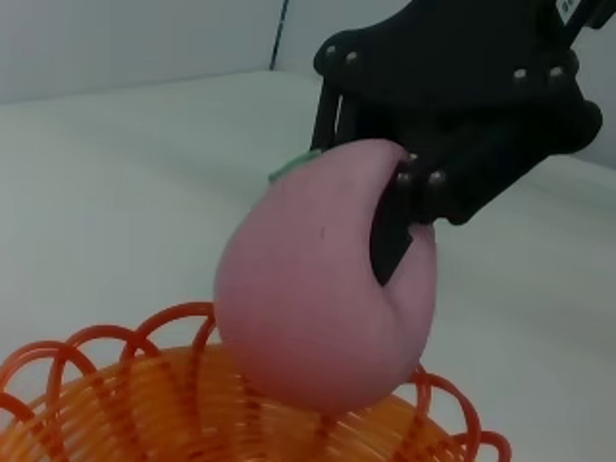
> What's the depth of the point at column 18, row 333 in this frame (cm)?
39.0
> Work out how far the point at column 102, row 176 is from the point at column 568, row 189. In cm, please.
30.8
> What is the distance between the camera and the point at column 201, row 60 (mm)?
798
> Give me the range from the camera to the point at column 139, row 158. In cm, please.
60.7
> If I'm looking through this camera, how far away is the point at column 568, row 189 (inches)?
28.9
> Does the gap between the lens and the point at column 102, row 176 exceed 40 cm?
yes
